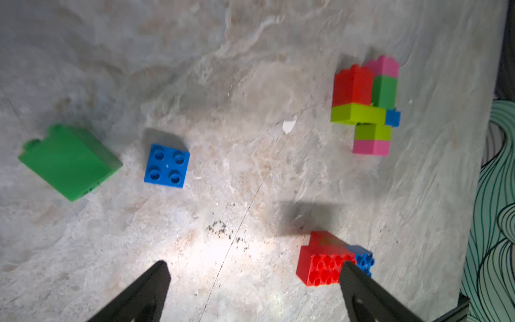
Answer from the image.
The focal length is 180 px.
Estimate the distance from the fingertips to the loose green brick at (69, 161). Use a full sentence.
Measured from the fingertips, the loose green brick at (69, 161) is 14.1 centimeters away.
Give me the side offset to the loose blue brick at (166, 165), measured from the fingertips. Use a full sentence.
Laterally, the loose blue brick at (166, 165) lies away from the gripper tips by 7.7 centimeters to the left.
Robot self-check: advance 3.6 centimeters in gripper direction; still short of the loose blue brick at (166, 165)? Yes or no?
Yes.
